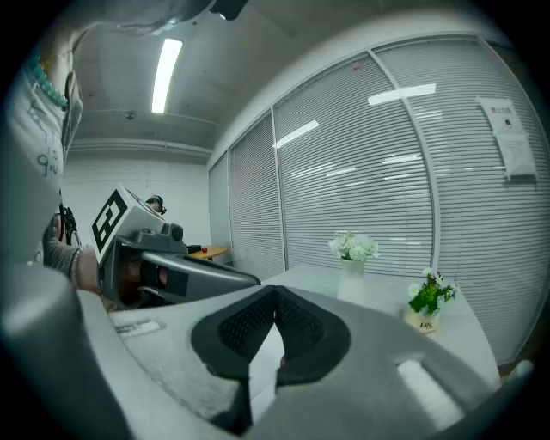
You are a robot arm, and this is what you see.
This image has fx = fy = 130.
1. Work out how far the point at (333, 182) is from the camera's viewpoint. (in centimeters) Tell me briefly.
The point at (333, 182) has a depth from the camera of 87.1 centimeters.
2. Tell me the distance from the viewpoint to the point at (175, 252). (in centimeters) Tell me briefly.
The camera is separated from the point at (175, 252) by 12.9 centimeters.
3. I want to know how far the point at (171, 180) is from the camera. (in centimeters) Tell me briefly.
The distance between the lens and the point at (171, 180) is 248.9 centimeters.
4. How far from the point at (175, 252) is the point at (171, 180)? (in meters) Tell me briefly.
Taking depth into account, the point at (171, 180) and the point at (175, 252) are 3.444 meters apart.
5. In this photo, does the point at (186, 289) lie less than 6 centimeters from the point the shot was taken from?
Nope.
